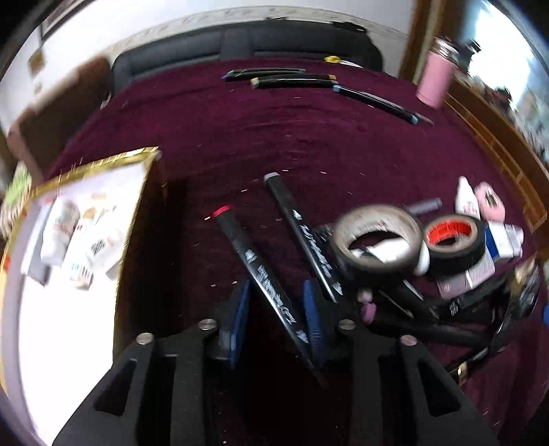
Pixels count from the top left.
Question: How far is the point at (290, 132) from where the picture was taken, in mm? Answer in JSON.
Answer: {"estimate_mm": 212}

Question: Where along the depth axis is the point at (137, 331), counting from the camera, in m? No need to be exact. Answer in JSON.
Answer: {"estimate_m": 0.09}

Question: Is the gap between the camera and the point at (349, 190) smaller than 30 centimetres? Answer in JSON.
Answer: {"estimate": true}

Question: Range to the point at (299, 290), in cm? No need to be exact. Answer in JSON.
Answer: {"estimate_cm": 13}

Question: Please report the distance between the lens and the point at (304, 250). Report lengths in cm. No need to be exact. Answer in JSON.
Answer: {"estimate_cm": 13}

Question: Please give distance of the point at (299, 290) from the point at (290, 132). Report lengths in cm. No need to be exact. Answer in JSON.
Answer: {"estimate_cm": 17}

